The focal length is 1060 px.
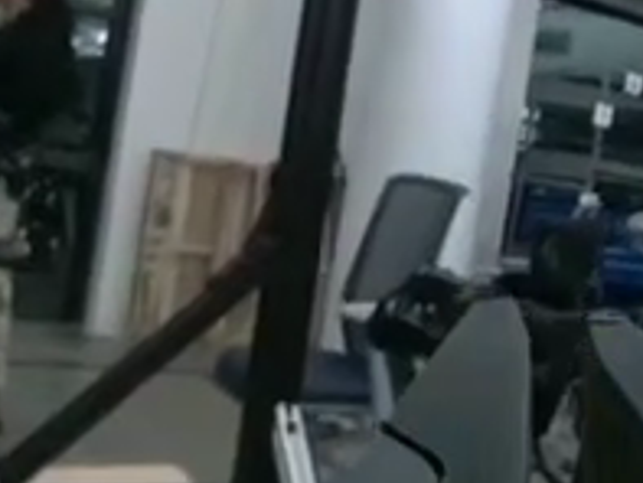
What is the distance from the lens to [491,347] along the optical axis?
0.09 m

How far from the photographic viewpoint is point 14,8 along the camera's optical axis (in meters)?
3.16

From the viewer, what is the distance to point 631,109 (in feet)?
15.27

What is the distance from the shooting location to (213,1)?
468.4 centimetres

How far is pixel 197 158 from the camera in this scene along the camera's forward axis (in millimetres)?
4735

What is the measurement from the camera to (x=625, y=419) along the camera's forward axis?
8.1cm

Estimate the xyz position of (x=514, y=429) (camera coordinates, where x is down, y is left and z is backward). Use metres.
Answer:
(0.014, -0.014, -0.078)

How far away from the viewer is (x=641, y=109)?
4.66 m

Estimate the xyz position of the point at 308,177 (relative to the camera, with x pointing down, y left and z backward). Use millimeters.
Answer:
(-52, 7, -857)

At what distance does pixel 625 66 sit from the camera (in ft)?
15.46

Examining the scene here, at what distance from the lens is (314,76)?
0.86 meters
